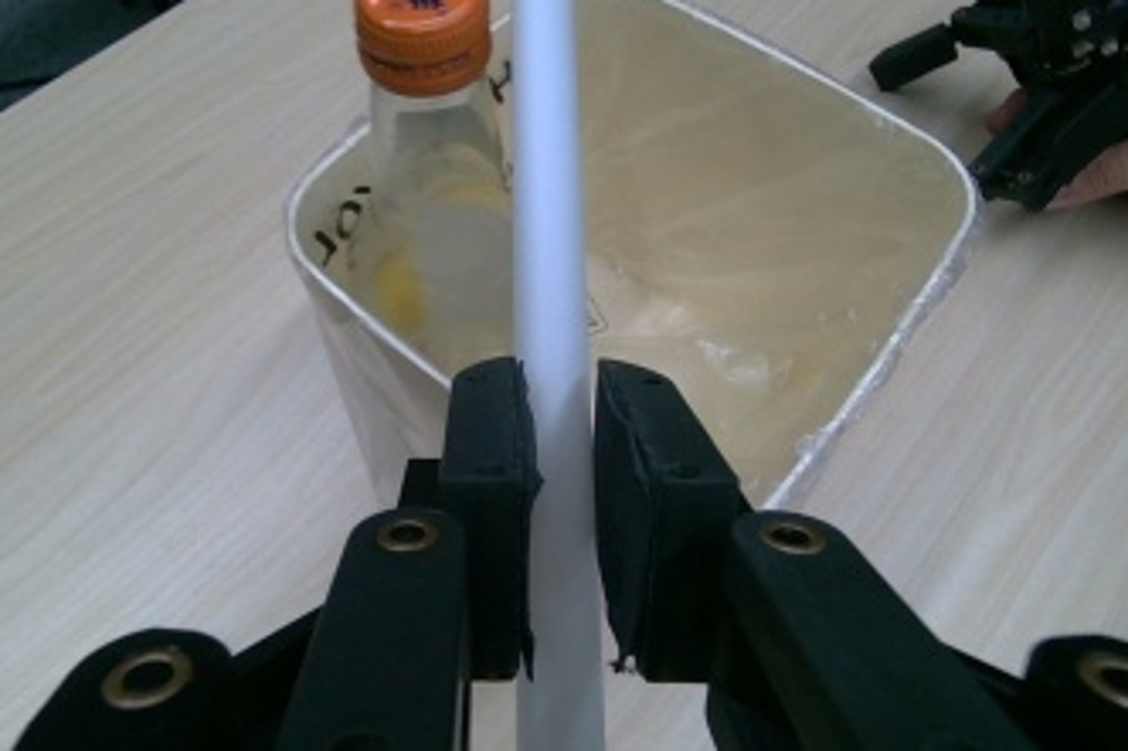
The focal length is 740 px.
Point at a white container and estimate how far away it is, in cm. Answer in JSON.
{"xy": [783, 208], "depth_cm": 26.9}
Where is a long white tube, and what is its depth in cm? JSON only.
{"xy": [558, 701], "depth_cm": 9.4}
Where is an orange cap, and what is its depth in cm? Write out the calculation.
Pixel: (423, 18)
Edges: (358, 39), (490, 39)
Size in the image = 490 - 358 = 132 px
True size ≈ 2.7 cm
Depth = focal length · true size / size in the image = 740 · 2.7 / 132 = 15.1 cm
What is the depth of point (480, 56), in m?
0.154
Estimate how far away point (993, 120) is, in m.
0.406
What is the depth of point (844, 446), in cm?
33.2
